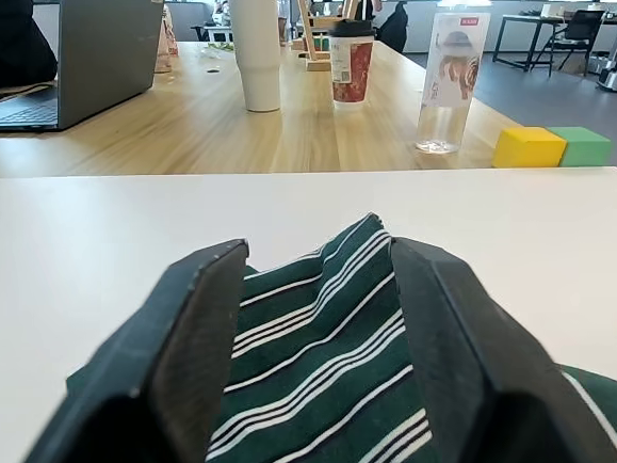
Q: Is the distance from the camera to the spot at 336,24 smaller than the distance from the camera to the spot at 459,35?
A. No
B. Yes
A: A. No
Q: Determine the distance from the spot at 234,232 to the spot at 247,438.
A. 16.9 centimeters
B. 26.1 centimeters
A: A. 16.9 centimeters
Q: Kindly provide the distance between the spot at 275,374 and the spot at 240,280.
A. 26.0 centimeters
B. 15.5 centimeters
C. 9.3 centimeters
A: C. 9.3 centimeters
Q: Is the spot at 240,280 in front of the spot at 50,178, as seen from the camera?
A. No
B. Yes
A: B. Yes
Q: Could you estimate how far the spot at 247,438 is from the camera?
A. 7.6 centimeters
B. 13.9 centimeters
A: B. 13.9 centimeters
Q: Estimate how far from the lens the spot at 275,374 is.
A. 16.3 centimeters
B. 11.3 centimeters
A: A. 16.3 centimeters
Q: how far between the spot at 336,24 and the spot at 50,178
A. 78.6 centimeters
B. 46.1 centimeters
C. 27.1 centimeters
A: B. 46.1 centimeters
